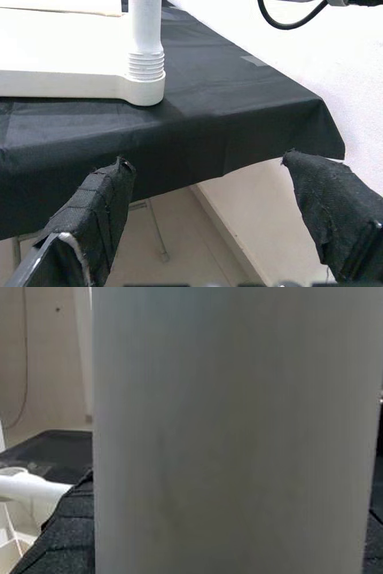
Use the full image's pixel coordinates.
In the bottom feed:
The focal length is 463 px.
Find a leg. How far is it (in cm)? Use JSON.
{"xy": [242, 426], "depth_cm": 5.2}
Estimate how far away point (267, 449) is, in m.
0.05
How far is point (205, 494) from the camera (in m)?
0.05
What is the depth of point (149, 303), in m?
0.05
